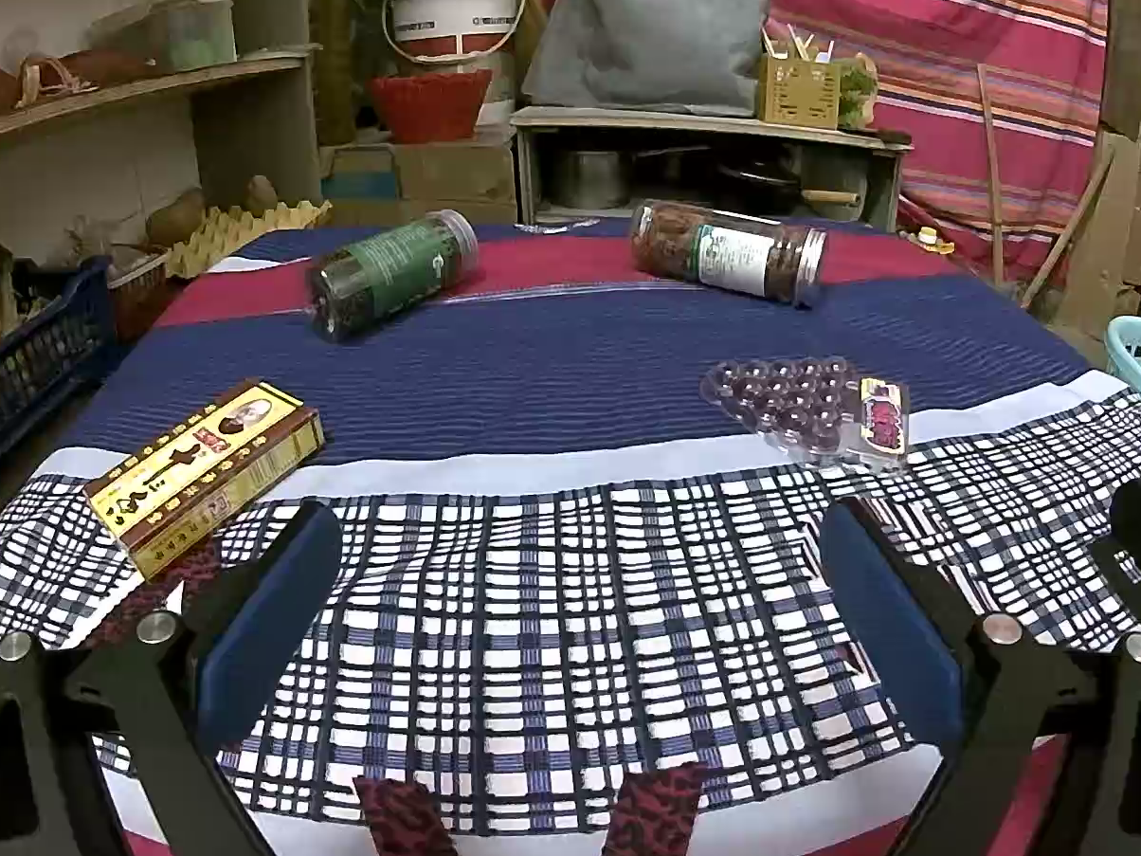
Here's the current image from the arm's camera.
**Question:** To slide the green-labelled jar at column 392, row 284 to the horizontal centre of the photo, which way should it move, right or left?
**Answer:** right

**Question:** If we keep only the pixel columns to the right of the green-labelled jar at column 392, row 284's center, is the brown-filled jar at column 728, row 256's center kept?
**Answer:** yes

